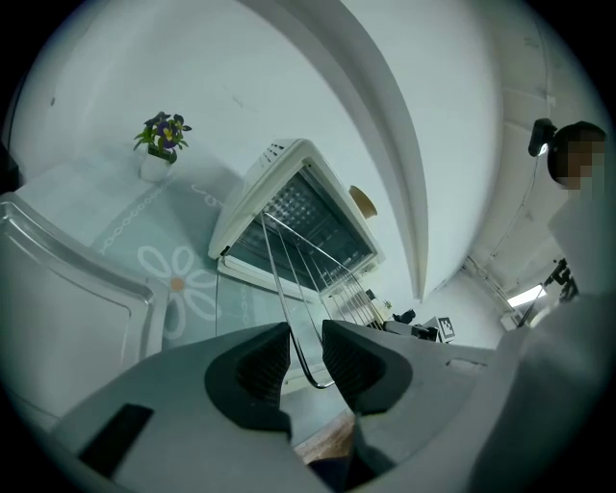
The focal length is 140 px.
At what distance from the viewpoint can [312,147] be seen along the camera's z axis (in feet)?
0.564

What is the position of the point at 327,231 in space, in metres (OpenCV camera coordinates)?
(0.074, -0.062, 0.538)

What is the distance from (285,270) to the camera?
1.322 ft

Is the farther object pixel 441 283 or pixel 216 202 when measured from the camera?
pixel 441 283

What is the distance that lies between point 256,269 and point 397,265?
58.17 inches

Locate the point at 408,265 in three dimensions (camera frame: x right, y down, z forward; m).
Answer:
(1.155, 0.197, 1.476)

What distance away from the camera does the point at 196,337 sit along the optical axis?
146 millimetres

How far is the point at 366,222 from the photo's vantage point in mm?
299

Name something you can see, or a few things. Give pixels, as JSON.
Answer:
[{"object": "rack wire", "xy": [278, 280]}]

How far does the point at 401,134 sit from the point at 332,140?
1.041ft

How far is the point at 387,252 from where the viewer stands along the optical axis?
1.140m

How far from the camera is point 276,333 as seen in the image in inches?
3.37

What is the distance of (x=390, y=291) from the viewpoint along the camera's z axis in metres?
1.787

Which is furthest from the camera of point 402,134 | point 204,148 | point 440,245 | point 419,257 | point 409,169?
point 419,257

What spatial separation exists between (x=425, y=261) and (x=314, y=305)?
4.980 feet

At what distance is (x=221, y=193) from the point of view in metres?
0.485

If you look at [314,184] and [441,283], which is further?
[441,283]

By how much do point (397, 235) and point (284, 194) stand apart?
965 millimetres
